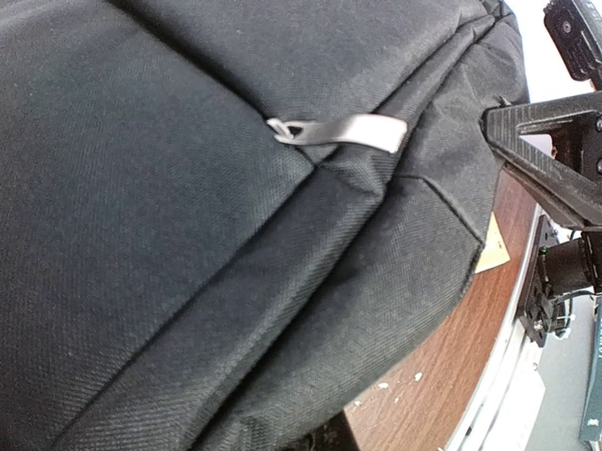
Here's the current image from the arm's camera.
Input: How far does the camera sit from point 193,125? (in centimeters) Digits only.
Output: 6.7
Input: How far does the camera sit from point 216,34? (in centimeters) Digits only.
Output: 7.2
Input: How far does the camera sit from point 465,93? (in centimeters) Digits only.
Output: 10.9
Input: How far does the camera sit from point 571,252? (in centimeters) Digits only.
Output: 28.4
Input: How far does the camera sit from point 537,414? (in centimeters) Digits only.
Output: 25.7
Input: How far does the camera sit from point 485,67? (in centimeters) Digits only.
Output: 12.2
